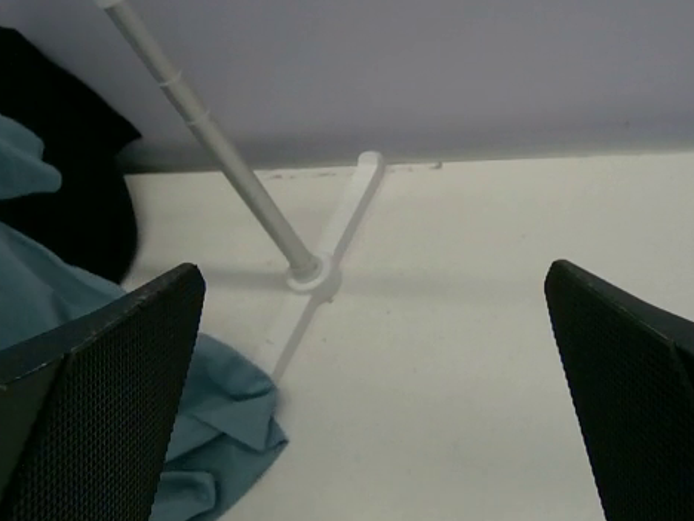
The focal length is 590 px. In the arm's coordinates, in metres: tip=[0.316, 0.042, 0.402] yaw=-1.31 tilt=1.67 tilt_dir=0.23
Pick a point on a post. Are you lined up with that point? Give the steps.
Post: at (193, 118)
Going straight down, the gripper lands: below the picture
Offset right in the picture ≈ -0.203 m
Offset up in the picture ≈ 0.297 m
Picture right, in the arm's axes = (cos(yaw), sin(yaw)) = (cos(-1.31), sin(-1.31)) = (0.258, -0.966)
Picture up, in the arm's axes = (-sin(yaw), cos(yaw)) = (0.966, 0.258)
Move = offset right × picture right + offset up × picture up = -0.203 × (0.258, -0.966) + 0.297 × (0.966, 0.258) = (0.235, 0.273) m
New position = tip + move = (0.316, 0.042) + (0.235, 0.273) = (0.551, 0.315) m
Distance to move = √(0.235² + 0.273²) = 0.360 m
Lined up (within 0.02 m)? 0.360 ≥ 0.02, so no
